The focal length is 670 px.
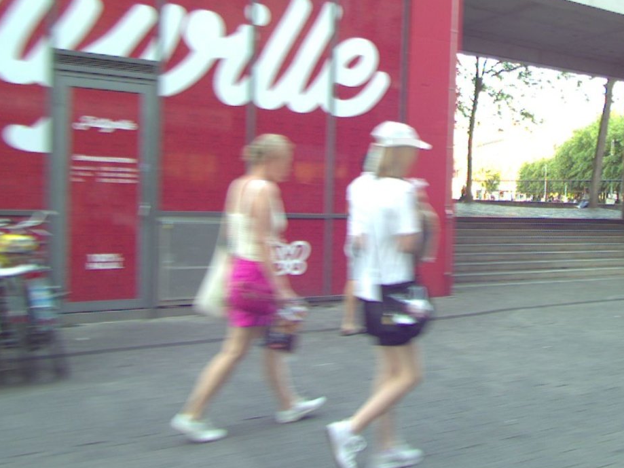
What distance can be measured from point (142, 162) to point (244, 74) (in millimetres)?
1482

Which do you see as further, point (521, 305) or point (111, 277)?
point (521, 305)

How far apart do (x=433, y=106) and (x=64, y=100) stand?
444 centimetres

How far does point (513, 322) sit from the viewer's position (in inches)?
280

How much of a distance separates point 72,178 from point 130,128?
753 millimetres

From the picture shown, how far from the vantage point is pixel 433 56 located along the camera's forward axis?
8661 millimetres

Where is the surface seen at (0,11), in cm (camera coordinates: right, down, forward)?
(-290, -201, 658)

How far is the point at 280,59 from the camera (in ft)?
25.7

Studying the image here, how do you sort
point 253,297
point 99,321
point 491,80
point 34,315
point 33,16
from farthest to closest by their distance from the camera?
point 491,80, point 99,321, point 33,16, point 34,315, point 253,297

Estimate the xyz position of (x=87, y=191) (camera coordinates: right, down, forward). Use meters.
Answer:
(-2.24, -0.42, 7.06)

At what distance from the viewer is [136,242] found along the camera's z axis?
24.0 feet

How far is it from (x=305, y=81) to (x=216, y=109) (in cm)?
116

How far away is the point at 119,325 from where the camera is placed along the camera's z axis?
6.93 m

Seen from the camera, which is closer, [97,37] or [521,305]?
[97,37]

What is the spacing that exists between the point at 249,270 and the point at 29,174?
3.94m

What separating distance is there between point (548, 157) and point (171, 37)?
6537 cm

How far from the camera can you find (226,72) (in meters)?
7.55

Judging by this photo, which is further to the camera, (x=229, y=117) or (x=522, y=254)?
(x=522, y=254)

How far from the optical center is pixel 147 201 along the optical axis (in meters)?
7.33

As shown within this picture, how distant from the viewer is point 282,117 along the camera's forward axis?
311 inches

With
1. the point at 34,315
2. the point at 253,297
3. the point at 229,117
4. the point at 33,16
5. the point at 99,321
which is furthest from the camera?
the point at 229,117

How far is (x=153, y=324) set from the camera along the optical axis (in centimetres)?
698

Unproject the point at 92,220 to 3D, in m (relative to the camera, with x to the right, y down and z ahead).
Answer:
(-2.21, -0.14, 7.11)
